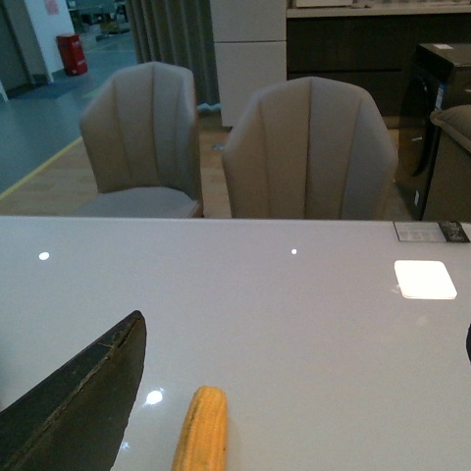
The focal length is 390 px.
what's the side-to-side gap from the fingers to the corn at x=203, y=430 7.5 centimetres left
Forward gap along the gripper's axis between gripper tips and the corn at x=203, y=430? Roughly 15.1 centimetres
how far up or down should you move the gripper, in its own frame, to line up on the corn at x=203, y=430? 26.9 centimetres down
